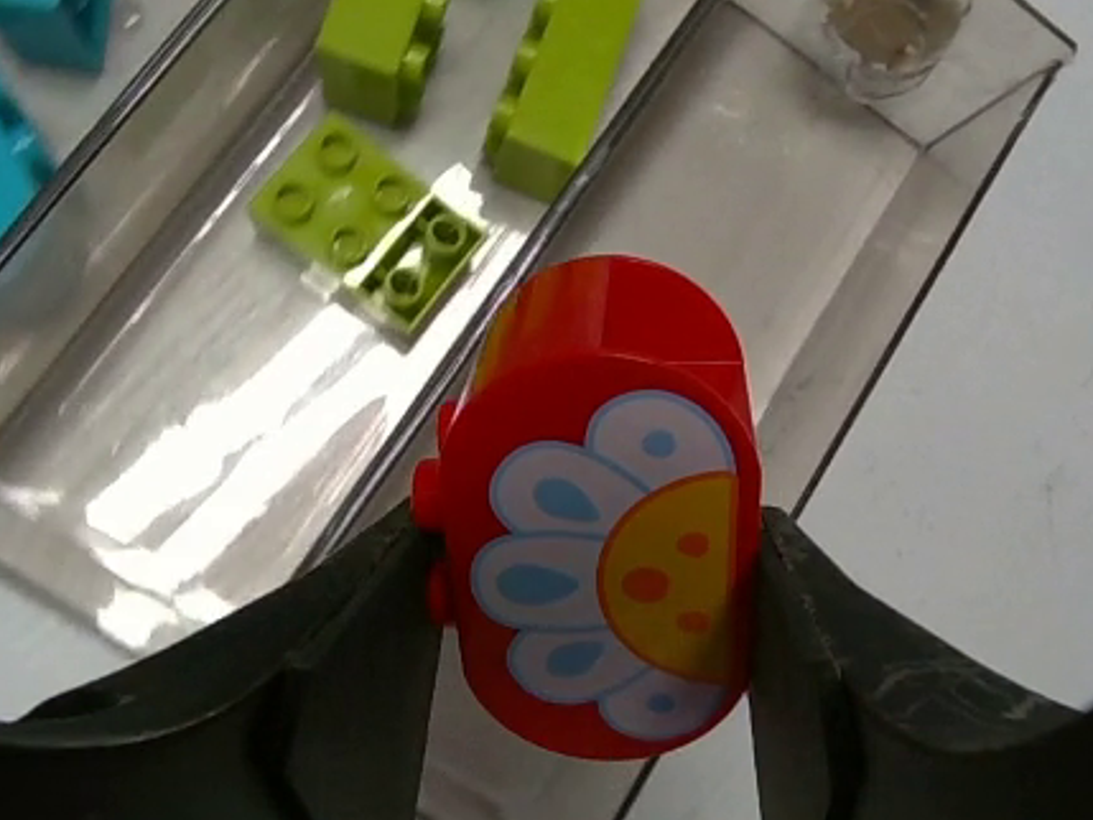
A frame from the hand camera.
Which one would be bigger if you held them side by side, the small red lego at <589, 492> or the green brick at <385, 11>?

The small red lego

Is the green brick at <385, 11> on the right-hand or left-hand side of the small red lego at <589, 492> in this picture?

Left

Is the lime-green lego at <574, 47> farther from the camera than the small red lego at <589, 492>? Answer farther if so, closer if not.

Farther

Does the small red lego at <589, 492> have to move farther from or closer to the camera to get to the green brick at <385, 11>?

Farther

Direction check: does moving the green brick at <385, 11> to the lime-green lego at <574, 47> mean going left or right in the image?

Right

To get the small red lego at <589, 492> onto the lime-green lego at <574, 47>, is the required image direction down or up?

Up

Compared to the small red lego at <589, 492>, which way vertically is the green brick at <385, 11> in the image, down or up?

Up

